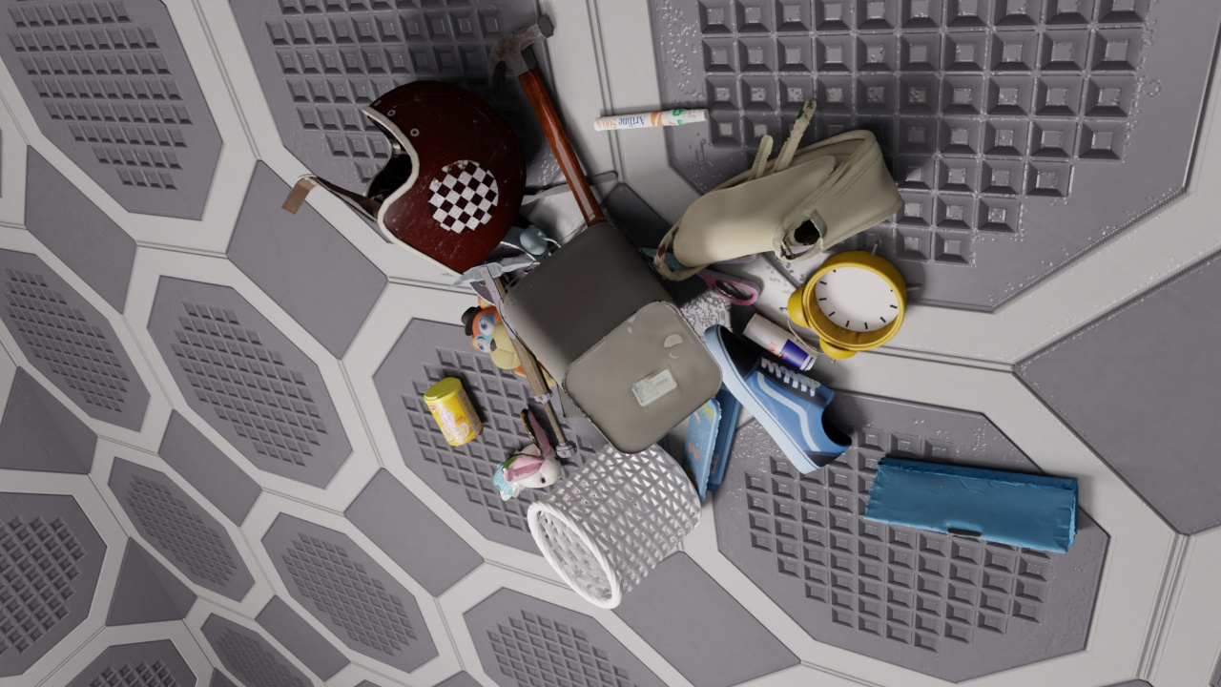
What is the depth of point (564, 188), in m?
1.135
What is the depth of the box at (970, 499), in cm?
106.8
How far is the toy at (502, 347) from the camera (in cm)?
129.6
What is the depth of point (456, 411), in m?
1.458
